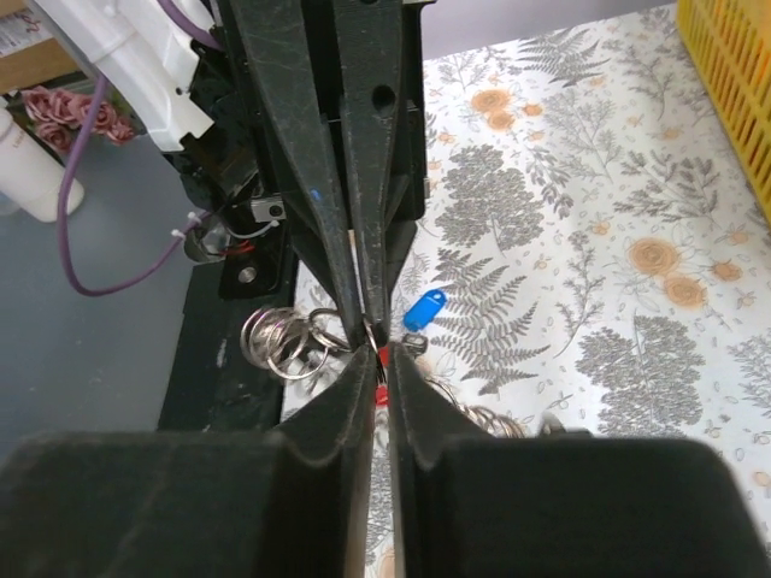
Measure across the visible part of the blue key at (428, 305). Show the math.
Physical span ~ 4.9 cm
Endpoints: (407, 329), (442, 291)
Span in pixels = sqrt((442 - 407)**2 + (329 - 291)**2) = 52 px
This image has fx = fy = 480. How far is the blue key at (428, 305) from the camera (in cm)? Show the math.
Distance = focal length * physical span / span in pixels = 480 * 4.9 / 52 = 45.2 cm
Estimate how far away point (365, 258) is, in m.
0.15
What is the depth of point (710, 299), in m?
0.38
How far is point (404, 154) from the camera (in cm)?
18.7
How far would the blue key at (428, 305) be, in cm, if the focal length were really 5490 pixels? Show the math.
Distance = focal length * physical span / span in pixels = 5490 * 4.9 / 52 = 517.3 cm
